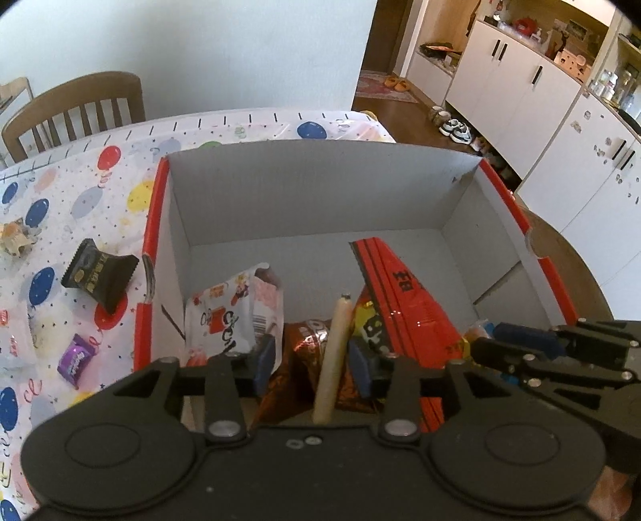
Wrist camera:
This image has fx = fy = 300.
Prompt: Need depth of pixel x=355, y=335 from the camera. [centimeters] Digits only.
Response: 14.7

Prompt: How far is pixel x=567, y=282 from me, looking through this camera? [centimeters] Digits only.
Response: 31.6

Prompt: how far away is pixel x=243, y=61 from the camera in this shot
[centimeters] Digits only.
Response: 83.3

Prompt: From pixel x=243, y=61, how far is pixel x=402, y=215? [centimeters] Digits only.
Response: 93.4

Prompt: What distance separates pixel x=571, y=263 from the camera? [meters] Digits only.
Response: 0.316

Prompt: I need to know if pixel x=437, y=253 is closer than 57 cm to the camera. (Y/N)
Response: Y

